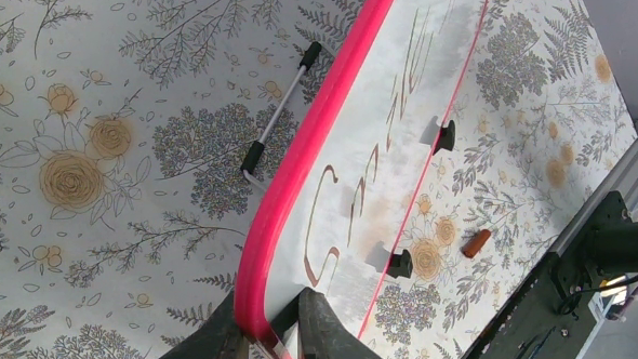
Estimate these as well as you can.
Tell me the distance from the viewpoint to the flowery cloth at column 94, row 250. 31.3 cm
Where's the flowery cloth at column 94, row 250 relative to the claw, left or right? left
